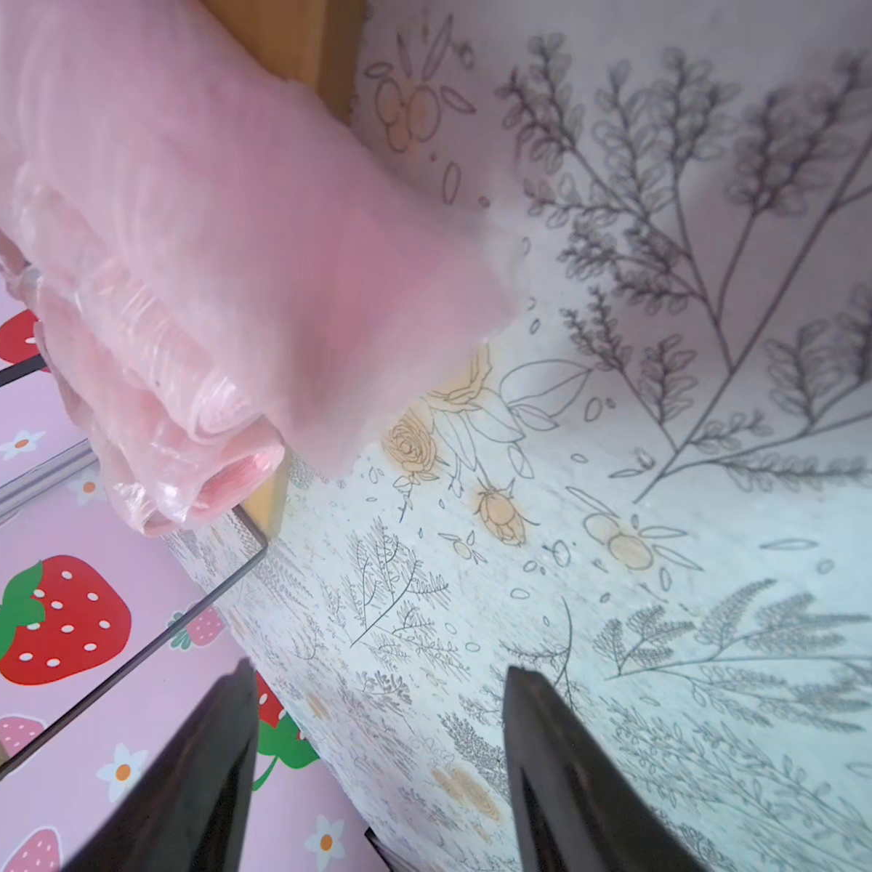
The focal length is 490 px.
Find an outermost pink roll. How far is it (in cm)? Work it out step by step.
Position in the image: (319, 277)
Endpoints: (115, 254), (296, 84)
Span in pixels = sqrt((296 - 115)**2 + (254 - 84)**2) = 248 px
Actual span ~ 5.1 cm
Depth = focal length * actual span / span in pixels = 490 * 5.1 / 248 = 10.1 cm
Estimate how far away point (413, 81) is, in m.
0.103
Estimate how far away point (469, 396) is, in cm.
13.7
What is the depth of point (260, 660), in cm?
67.3
